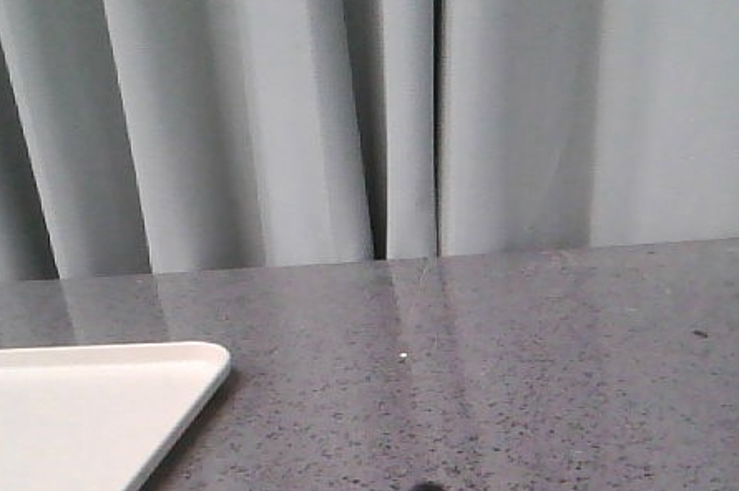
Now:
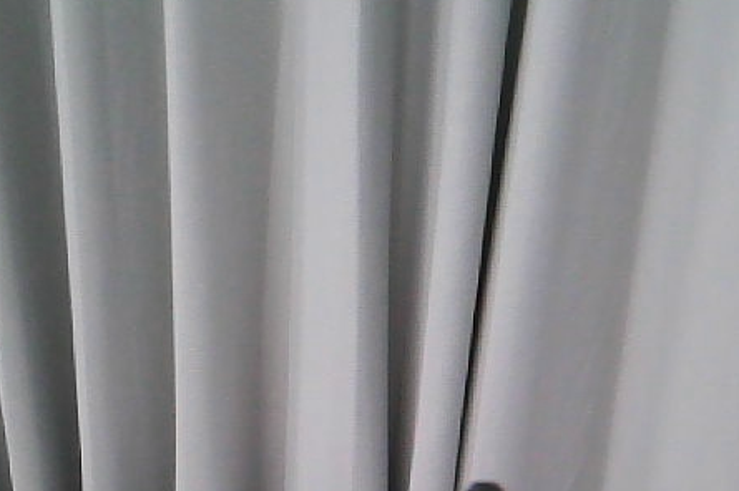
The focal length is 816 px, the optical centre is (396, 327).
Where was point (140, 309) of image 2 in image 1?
[72, 26]
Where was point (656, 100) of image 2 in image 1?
out of view
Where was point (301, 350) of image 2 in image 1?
[251, 42]
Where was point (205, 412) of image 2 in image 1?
[159, 126]
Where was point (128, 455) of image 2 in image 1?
[89, 195]
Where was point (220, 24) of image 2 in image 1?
out of view
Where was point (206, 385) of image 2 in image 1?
[155, 95]
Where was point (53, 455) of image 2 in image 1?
[12, 205]
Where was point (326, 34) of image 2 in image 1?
out of view
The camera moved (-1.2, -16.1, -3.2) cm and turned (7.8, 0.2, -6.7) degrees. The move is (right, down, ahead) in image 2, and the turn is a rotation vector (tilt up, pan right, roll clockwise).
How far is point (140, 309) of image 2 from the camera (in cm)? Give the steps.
In image 1: (72, 26)
Lens distortion: small
Corrected for the turn = (72, 26) rotated by (-7.8, -0.2, 6.7) degrees = (112, 113)
Disparity in y = 113 - 309 = -196 px
Pixels from centre = 113 - 327 = -214 px
Depth = (focal length * move down - pixels from centre * move ahead) / disparity = (816 * (-16.1) - (-214) * (-3.2)) / (-196) = (-13137.6 - 684.8) / (-196) = -13822.4 / (-196) = 70.5 cm
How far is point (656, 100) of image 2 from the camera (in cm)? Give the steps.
In image 1: out of view, so can't triangulate
Depth by eye: about 61.2 cm
